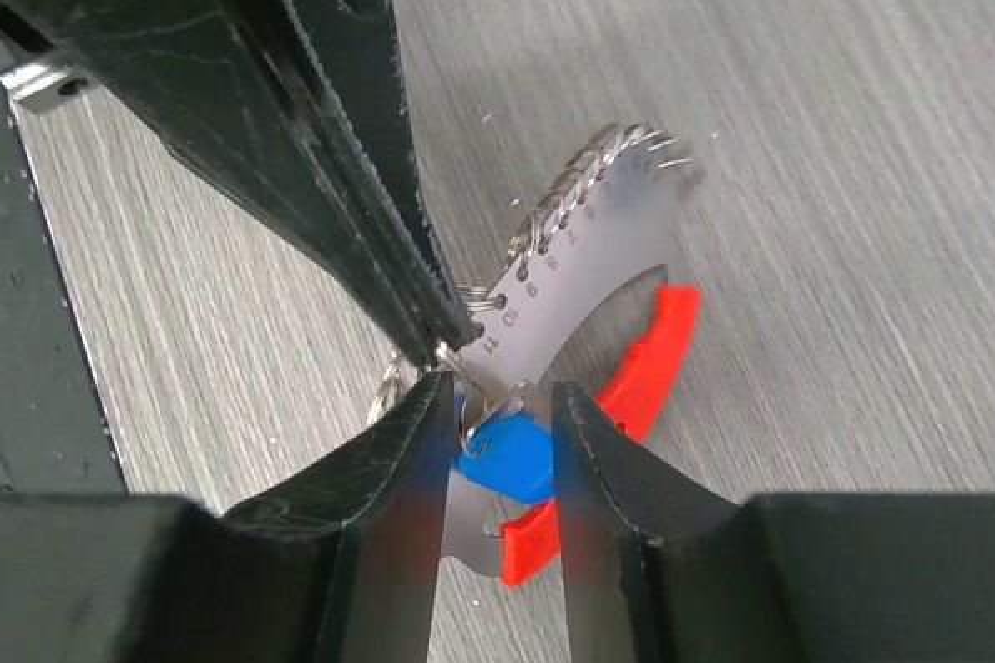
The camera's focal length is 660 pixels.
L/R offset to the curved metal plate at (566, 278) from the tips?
20 mm to the right
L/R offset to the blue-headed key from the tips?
4 mm to the right
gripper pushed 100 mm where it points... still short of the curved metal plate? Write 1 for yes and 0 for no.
0
